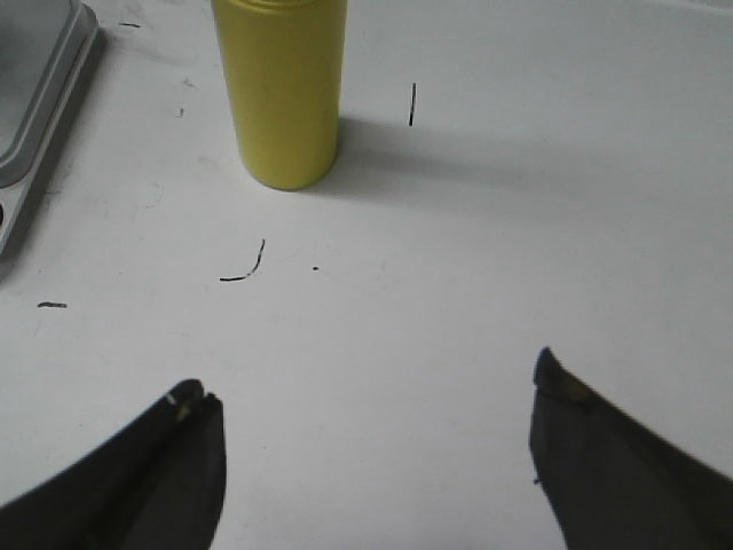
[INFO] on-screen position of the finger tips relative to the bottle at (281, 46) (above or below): below
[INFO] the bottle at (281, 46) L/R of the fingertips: left
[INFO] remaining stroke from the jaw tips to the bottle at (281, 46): 17 cm
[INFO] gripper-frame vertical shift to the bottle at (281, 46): 7 cm up
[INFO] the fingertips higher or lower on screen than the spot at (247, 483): higher
